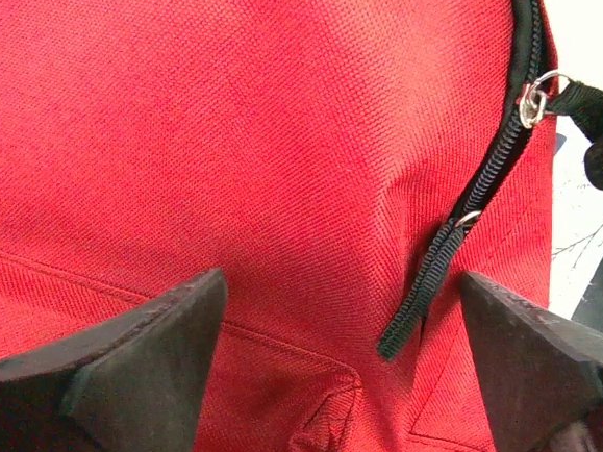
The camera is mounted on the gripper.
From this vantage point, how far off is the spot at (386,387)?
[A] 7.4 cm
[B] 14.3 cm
B
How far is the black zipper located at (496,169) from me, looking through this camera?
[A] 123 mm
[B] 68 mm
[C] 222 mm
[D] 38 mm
A
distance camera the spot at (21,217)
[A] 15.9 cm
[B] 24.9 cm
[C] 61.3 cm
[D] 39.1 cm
A
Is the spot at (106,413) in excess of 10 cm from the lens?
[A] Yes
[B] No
B
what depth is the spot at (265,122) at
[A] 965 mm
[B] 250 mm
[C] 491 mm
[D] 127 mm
D
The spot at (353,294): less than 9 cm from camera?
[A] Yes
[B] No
B
